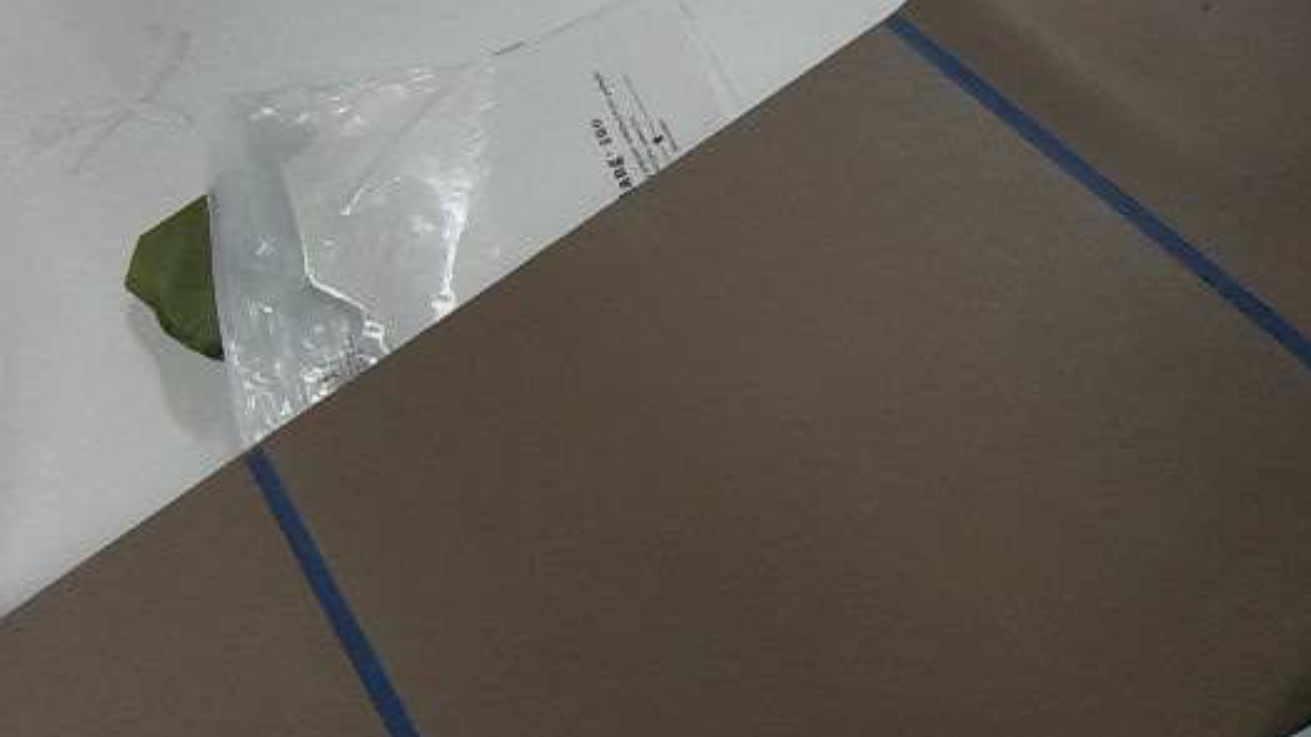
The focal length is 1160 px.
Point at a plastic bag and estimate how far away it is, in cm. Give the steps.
Location: (345, 183)
Endpoints: (216, 265), (457, 246)
Size in pixels = sqrt((457 - 216)**2 + (265 - 246)**2) = 242 px
Actual size ~ 14.2 cm
Distance = focal length * actual size / size in pixels = 1160 * 14.2 / 242 = 68.1 cm
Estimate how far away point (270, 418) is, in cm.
64.3
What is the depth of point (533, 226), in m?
0.729
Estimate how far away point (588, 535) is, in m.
0.515
